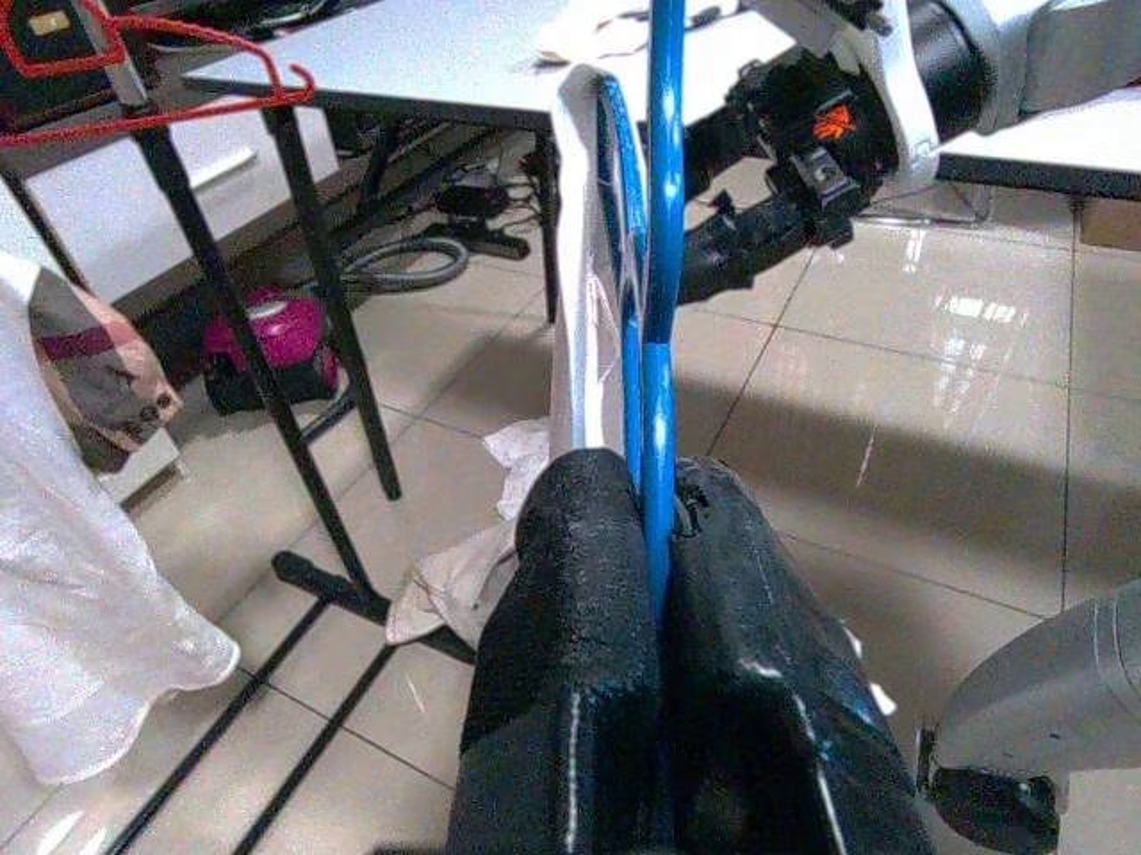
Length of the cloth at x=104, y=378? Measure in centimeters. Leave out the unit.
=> 12.4
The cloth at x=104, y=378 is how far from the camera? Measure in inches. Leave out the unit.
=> 18.5
